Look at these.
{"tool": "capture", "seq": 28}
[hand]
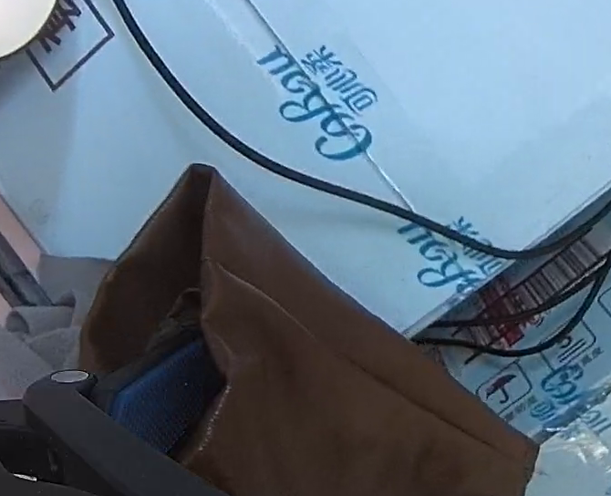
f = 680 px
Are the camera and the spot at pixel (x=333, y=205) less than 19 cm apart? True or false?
False.
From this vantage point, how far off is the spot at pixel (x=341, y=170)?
Close to 25.4 cm.
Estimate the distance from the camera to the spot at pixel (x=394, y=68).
The spot at pixel (x=394, y=68) sits about 24.2 cm away.
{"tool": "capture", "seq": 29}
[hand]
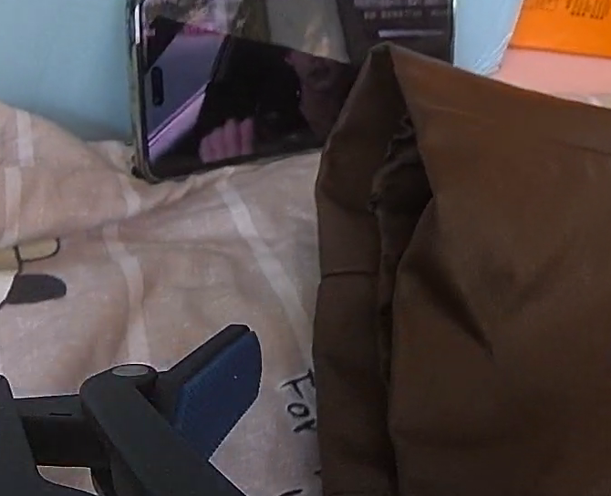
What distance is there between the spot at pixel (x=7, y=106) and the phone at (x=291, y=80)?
Around 10.7 cm.
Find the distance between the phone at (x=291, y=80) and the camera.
Looks like 25.5 cm.
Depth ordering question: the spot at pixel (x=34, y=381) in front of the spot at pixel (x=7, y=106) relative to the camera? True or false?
True.
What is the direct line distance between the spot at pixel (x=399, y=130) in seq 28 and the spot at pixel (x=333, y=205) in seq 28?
roughly 3.8 cm
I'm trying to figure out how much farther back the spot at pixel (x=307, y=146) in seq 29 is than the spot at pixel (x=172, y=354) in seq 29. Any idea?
Something like 9.0 cm.
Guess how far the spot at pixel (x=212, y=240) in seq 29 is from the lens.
I'd estimate 22.0 cm.
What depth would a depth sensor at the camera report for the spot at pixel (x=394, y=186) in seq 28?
Looks like 25.5 cm.
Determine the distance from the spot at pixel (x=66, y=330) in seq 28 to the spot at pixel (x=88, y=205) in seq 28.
It comes to 6.4 cm.
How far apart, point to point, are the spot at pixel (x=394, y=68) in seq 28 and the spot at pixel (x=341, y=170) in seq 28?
About 4.3 cm, straight-line.
